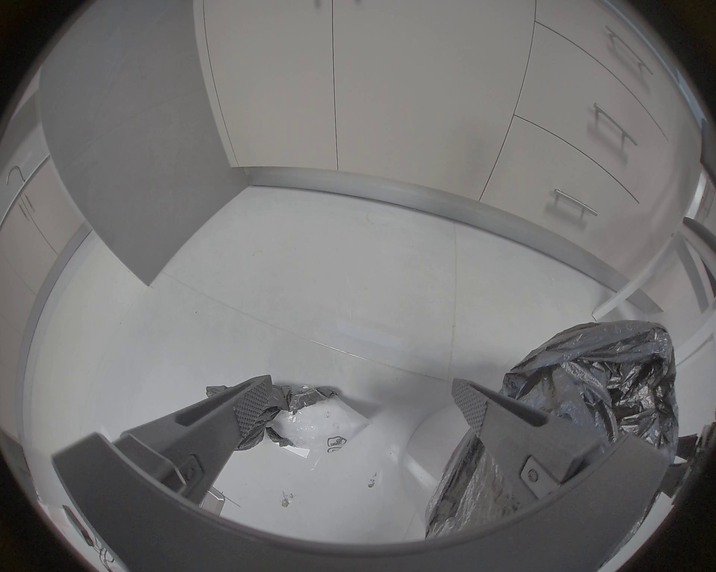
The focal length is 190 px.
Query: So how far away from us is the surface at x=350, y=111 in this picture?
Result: Its depth is about 33.7 cm.
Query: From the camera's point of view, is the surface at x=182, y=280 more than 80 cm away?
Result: No.
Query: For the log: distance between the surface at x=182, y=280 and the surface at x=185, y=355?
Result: Just about 21.3 cm.
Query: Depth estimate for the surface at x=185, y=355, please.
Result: That's 29.4 cm.
